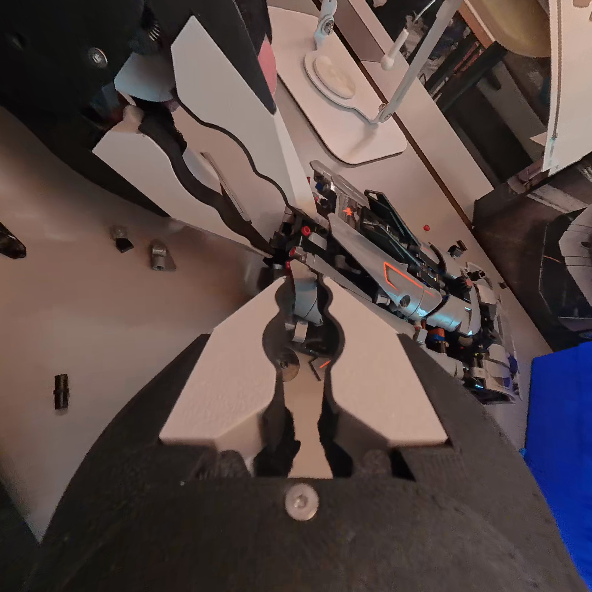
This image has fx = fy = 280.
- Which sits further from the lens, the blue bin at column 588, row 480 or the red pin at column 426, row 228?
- the red pin
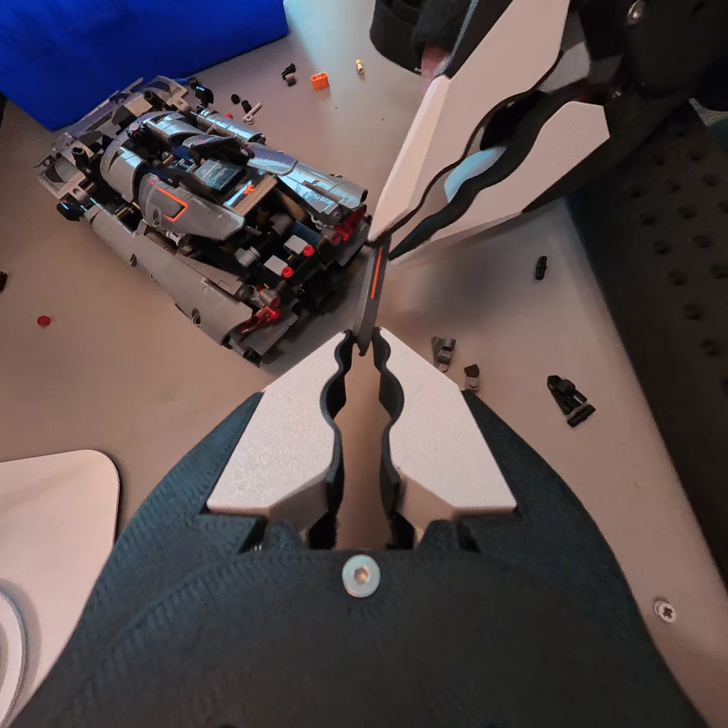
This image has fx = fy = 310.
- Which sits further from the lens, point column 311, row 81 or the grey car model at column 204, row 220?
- point column 311, row 81
